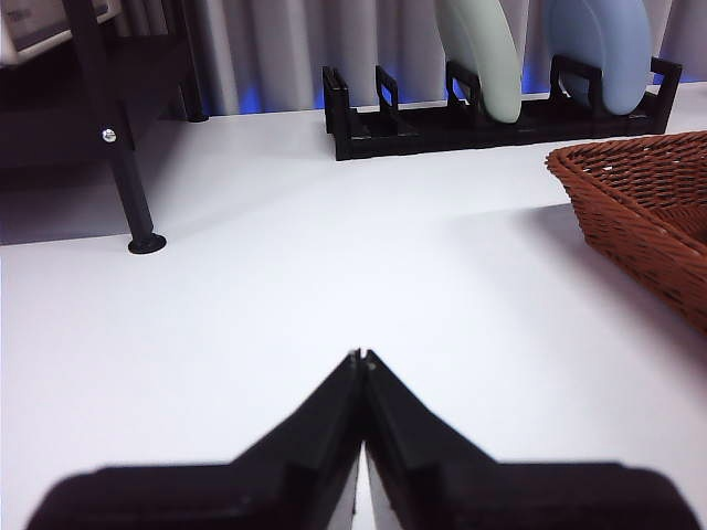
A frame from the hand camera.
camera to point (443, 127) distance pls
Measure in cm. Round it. 59 cm
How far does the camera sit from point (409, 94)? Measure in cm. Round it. 79 cm
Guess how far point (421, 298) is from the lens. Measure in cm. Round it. 34 cm
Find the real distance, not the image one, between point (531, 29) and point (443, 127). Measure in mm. 296 mm
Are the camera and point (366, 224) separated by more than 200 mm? yes
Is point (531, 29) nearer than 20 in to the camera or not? no
